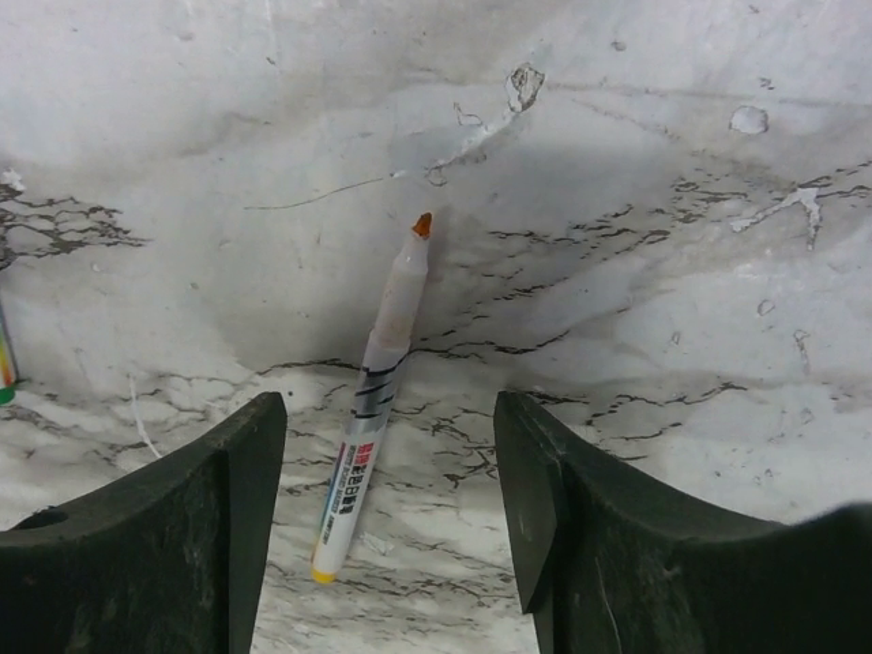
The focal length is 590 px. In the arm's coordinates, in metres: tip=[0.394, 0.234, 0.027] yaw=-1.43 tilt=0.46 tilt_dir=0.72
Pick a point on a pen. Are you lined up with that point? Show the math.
Pen: at (387, 346)
Spot straight below the gripper: (392, 401)
Offset right in the picture ~ -0.001 m
Offset up in the picture ~ 0.015 m
Picture right, in the arm's axes = (cos(yaw), sin(yaw)) = (cos(-1.43), sin(-1.43)) = (0.140, -0.990)
Picture up, in the arm's axes = (-sin(yaw), cos(yaw)) = (0.990, 0.140)
Move = offset right * picture right + offset up * picture up = -0.001 * (0.140, -0.990) + 0.015 * (0.990, 0.140) = (0.015, 0.003) m
Target = tip + move = (0.394, 0.234) + (0.015, 0.003) = (0.409, 0.237) m
Length of the move = sqrt(0.015**2 + 0.003**2) = 0.015 m
Lined up (within 0.02 m)? 0.015 < 0.02, so yes
